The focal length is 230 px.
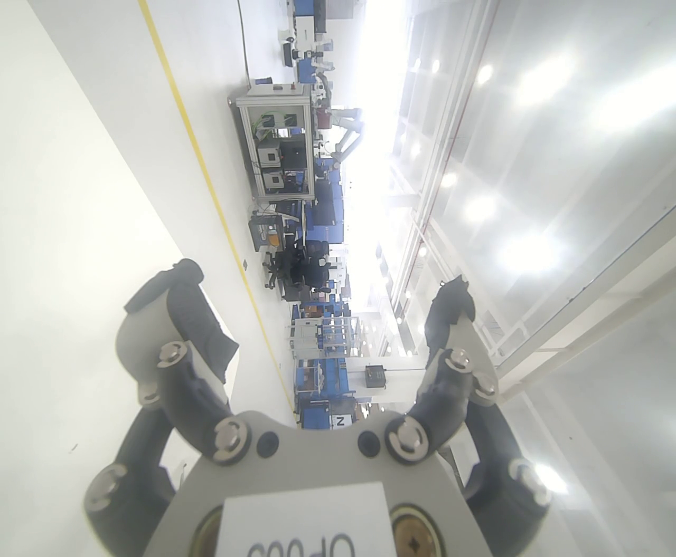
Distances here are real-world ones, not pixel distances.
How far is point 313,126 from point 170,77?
69.86 inches

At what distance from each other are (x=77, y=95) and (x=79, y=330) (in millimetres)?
328

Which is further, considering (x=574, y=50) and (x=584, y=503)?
(x=584, y=503)

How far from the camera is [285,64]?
4.53m

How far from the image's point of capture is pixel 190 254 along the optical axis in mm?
1822

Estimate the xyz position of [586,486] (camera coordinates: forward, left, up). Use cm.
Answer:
(321.5, -357.4, -287.1)

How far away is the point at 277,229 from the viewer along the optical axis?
11.378 ft

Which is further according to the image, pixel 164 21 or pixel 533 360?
pixel 533 360

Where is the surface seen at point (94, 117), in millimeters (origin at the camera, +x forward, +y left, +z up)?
(351, 344, 237)

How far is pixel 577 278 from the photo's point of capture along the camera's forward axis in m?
2.81

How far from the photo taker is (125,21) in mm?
1299

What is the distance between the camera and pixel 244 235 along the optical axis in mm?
3001

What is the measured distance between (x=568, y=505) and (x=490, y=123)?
593.0 cm

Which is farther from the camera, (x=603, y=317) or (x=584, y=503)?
(x=584, y=503)

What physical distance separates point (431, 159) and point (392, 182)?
1.12m

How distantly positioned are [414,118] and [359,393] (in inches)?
280.08

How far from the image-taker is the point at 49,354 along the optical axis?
0.947 feet

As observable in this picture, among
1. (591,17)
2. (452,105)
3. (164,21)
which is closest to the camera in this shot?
(164,21)

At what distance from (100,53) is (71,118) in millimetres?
1415

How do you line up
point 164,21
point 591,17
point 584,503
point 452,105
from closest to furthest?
point 164,21 → point 591,17 → point 584,503 → point 452,105

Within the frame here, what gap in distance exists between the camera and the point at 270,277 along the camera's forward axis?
14.086 feet

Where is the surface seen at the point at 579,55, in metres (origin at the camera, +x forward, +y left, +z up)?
(2.631, -2.842, 2.482)

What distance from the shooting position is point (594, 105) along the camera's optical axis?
2.52m
